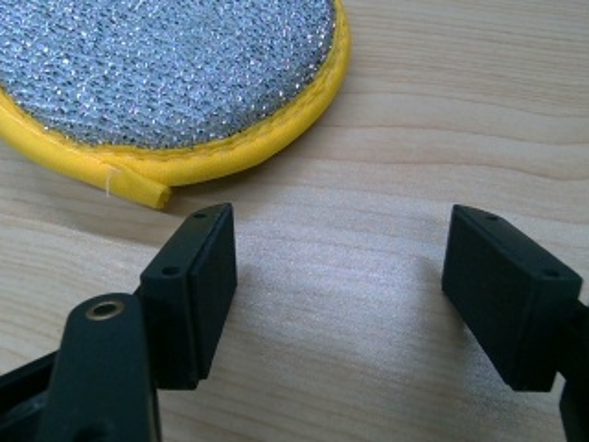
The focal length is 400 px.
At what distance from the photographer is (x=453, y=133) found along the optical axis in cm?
13.3

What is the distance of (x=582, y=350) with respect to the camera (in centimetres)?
6.2

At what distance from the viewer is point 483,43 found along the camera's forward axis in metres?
0.15

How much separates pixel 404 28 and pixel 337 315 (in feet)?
0.40

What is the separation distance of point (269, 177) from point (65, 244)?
0.204 ft

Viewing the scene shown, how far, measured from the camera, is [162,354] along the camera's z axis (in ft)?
0.23

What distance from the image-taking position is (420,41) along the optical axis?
0.15m

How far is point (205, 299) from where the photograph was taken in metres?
0.07

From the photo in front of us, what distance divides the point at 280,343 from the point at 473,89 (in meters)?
0.11

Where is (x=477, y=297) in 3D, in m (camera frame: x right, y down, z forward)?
(0.037, 0.015, 0.080)

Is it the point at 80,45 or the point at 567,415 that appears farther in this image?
the point at 80,45

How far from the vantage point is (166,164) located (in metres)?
0.11

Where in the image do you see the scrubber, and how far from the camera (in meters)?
[159, 63], 0.112 meters

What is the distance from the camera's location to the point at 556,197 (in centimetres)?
12.0

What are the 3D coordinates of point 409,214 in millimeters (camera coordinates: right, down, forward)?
(35, -2, 119)

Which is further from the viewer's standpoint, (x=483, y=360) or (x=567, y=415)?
(x=483, y=360)

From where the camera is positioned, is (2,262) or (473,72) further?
(473,72)
